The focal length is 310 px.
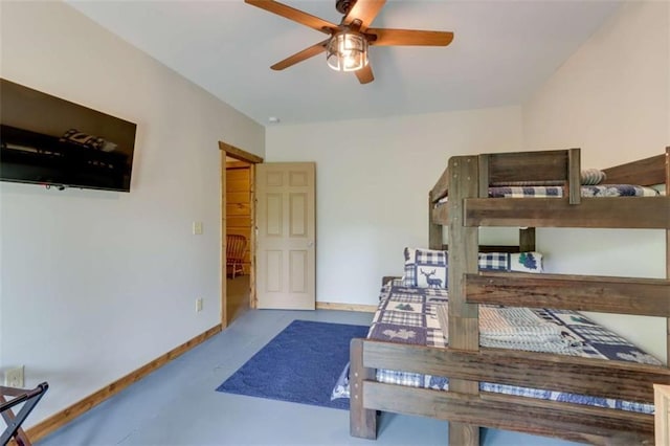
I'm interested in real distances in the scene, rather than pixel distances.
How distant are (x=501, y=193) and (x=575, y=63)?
5.89 feet

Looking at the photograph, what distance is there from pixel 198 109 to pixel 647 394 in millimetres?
3598

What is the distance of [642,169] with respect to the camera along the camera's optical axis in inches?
65.3

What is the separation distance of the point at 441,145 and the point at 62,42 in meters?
3.48

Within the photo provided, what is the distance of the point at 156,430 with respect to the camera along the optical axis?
1.74m

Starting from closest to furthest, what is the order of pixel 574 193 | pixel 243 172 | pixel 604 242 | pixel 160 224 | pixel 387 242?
pixel 574 193 → pixel 604 242 → pixel 160 224 → pixel 387 242 → pixel 243 172

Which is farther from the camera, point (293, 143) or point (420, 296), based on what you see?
point (293, 143)

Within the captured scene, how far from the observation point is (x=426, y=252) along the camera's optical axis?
310 centimetres

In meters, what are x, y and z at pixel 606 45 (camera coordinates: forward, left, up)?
(2.01, -1.79, 1.17)

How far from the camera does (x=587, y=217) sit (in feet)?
4.28

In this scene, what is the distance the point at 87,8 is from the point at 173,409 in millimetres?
2513

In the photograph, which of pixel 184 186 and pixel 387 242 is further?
pixel 387 242

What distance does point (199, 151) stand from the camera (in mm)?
2957

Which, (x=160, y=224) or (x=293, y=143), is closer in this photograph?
(x=160, y=224)

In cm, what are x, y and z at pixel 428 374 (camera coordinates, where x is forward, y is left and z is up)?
(151, -46, -75)

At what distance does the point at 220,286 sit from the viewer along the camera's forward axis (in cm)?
331

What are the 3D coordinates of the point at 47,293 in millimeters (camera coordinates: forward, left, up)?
(1730, 1625, -400)

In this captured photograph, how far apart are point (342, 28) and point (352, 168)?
2436 mm

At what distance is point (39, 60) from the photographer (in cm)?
168

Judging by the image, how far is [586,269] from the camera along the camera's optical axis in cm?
221

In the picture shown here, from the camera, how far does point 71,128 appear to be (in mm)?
1690

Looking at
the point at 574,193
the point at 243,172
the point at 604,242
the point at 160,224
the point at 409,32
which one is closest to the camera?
the point at 574,193

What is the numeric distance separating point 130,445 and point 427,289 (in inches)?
95.8
